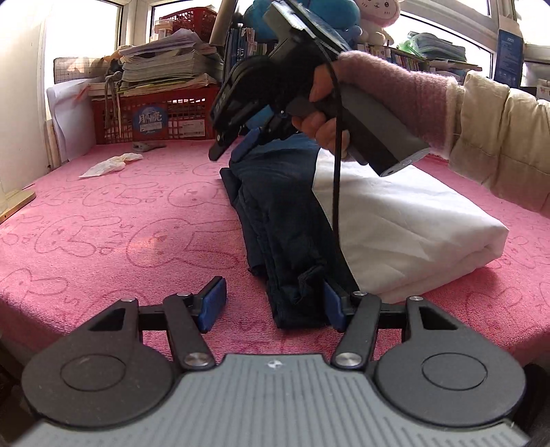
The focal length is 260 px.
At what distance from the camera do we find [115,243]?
197mm

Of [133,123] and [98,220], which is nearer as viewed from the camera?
[98,220]

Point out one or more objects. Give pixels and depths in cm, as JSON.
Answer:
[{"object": "pink sleeve", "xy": [395, 86], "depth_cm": 11.8}, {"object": "folded white cloth", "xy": [412, 224], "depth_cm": 17.2}, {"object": "dark navy garment", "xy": [275, 220], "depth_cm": 17.0}, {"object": "pink rabbit-print cover", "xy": [120, 224], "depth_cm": 22.7}]

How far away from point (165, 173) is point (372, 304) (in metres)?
0.355

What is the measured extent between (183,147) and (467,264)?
0.537 m

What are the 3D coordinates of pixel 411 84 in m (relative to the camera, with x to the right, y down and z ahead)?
(0.077, -0.077, 0.114)

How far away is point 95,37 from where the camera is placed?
474mm

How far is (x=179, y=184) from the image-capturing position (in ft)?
1.053

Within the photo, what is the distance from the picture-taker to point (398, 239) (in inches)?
6.54

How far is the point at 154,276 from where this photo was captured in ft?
0.553

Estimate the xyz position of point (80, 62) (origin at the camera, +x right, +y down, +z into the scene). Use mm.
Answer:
(-522, -431, 439)

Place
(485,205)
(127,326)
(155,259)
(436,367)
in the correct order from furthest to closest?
(485,205)
(155,259)
(127,326)
(436,367)

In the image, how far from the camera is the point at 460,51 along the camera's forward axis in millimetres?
527

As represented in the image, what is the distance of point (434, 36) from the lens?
0.511 m

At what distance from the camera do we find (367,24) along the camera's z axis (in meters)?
0.537

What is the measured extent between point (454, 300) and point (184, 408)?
19.5 cm

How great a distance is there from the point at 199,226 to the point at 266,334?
131 mm
